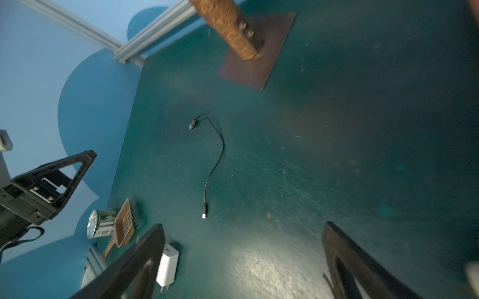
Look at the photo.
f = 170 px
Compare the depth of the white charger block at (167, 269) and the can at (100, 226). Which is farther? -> The can.
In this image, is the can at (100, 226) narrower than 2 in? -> Nope.
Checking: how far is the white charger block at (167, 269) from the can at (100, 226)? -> 0.326 m.
